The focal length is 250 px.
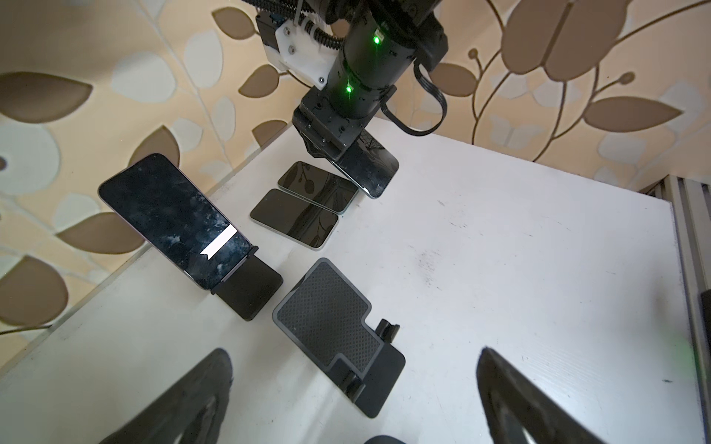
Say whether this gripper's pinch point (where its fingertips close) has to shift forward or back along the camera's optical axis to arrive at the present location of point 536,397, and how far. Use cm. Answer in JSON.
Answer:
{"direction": "back", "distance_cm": 2.6}

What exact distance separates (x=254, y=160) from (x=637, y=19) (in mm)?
644

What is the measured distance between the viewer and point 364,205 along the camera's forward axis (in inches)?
17.11

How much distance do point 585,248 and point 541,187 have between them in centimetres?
11.8

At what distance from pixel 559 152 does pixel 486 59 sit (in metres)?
0.228

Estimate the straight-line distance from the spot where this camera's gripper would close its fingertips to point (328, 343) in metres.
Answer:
0.130

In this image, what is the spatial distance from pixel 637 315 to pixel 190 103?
2.321ft

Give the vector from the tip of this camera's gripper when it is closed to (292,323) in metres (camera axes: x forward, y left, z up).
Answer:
(0.114, 0.052, -0.030)

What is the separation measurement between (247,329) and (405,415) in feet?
0.704

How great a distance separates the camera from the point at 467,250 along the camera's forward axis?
37.2 centimetres

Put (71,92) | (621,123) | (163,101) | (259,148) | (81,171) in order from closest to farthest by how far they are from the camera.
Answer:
(71,92) → (81,171) → (163,101) → (621,123) → (259,148)

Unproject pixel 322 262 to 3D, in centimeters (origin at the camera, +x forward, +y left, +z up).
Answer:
(23.1, 3.0, -3.6)

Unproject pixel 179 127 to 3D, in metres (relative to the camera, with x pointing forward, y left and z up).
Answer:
(0.423, 0.299, 0.150)

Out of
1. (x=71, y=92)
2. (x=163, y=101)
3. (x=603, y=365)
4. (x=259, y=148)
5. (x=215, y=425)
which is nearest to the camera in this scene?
(x=215, y=425)

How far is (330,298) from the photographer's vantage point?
224 millimetres

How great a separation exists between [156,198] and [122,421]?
24.0cm

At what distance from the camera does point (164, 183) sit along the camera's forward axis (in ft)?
0.898

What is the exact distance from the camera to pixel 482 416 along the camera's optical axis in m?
0.260

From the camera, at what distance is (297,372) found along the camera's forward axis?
294mm

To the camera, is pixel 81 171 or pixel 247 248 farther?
pixel 81 171

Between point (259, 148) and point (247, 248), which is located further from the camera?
point (259, 148)

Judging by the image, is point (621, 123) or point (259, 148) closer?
point (621, 123)

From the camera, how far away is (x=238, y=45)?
459 mm

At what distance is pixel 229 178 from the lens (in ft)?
1.710

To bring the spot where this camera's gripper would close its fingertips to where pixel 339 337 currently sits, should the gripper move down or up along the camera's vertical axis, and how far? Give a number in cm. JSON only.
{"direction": "down", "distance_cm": 4.5}

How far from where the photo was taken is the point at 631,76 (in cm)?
37.9

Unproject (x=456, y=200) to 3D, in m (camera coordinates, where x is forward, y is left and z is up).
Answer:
(0.428, -0.174, 0.033)
